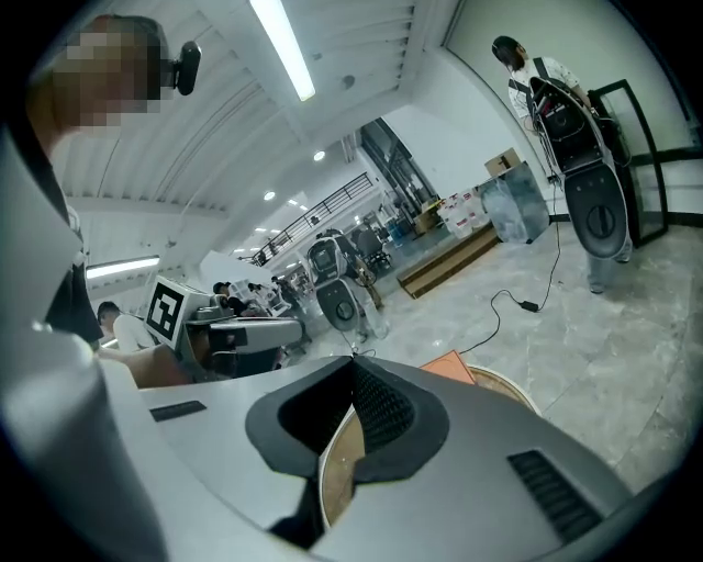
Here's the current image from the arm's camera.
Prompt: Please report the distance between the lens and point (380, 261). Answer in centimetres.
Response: 397.4

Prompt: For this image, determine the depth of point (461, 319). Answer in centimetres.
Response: 117.7

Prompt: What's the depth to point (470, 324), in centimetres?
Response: 107.5

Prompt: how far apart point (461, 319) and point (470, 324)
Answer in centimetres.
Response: 10.3

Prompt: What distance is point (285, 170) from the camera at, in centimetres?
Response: 239.7

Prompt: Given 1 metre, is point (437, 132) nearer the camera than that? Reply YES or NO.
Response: NO.

